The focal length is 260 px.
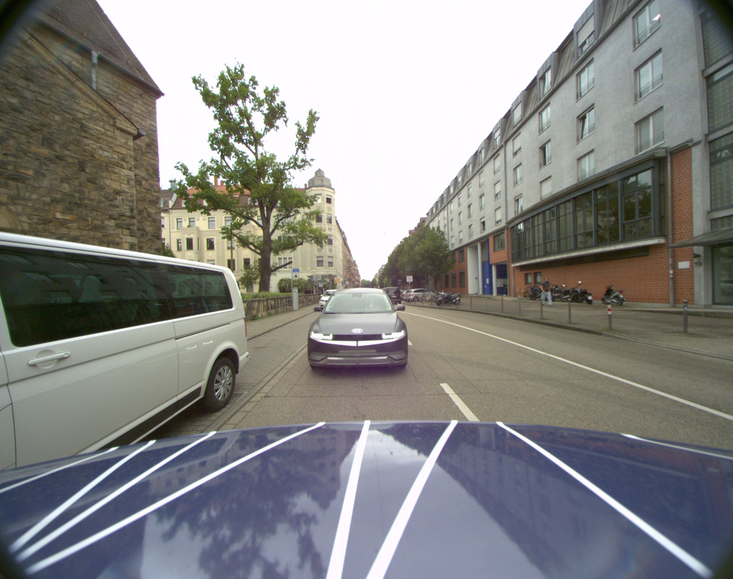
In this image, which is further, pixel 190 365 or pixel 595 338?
pixel 595 338

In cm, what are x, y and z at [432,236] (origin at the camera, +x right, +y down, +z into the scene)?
(935, -802, 3705)

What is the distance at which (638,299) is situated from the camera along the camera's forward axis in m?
13.5

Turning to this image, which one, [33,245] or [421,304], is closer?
[33,245]

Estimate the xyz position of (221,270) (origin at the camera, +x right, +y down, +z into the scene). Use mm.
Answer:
(-24481, -3667, 43154)

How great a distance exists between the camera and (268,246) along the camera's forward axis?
2717cm

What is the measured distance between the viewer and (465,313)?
16673 millimetres

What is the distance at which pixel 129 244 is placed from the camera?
27.1ft

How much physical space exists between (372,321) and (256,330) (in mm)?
7151

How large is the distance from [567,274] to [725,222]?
800 cm

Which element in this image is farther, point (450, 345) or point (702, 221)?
point (702, 221)

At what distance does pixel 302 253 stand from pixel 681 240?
40404mm

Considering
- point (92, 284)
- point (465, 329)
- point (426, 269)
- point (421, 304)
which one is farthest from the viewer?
point (426, 269)

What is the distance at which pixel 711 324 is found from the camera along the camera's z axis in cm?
868

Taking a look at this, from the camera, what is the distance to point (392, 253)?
6403 cm

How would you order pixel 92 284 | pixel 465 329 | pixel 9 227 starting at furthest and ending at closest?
pixel 465 329 > pixel 9 227 > pixel 92 284

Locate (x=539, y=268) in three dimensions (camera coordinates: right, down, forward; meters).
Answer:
(14.12, -1.95, 21.22)

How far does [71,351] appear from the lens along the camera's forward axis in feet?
5.76

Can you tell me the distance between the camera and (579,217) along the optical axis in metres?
19.1

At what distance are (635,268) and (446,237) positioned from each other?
107 feet

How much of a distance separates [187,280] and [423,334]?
7.80m

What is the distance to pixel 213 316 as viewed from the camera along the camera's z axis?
339cm

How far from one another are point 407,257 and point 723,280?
116ft
